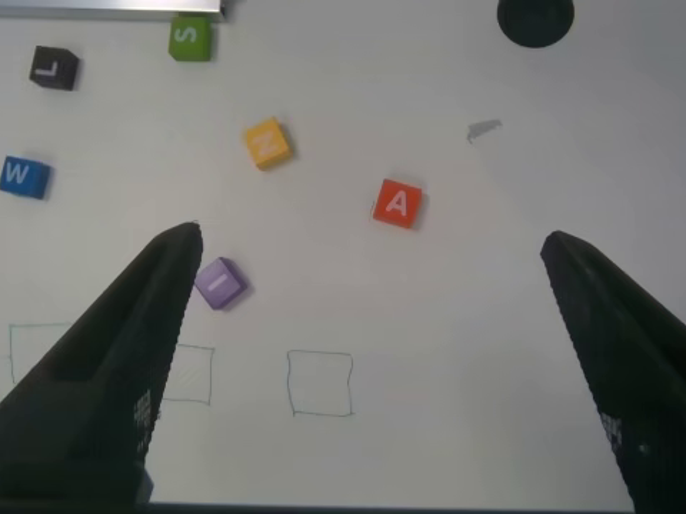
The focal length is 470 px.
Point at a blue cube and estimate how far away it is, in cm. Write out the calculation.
Pixel: (26, 173)
Edges: (20, 195), (29, 160)
Span in pixels = √((29 - 20)² + (195 - 160)²) = 36 px
Actual span ≈ 2.9 cm
Depth = focal length × actual span / span in pixels = 470 × 2.9 / 36 = 37.9 cm
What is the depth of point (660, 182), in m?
0.348
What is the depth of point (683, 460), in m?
0.072
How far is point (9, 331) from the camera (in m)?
0.381
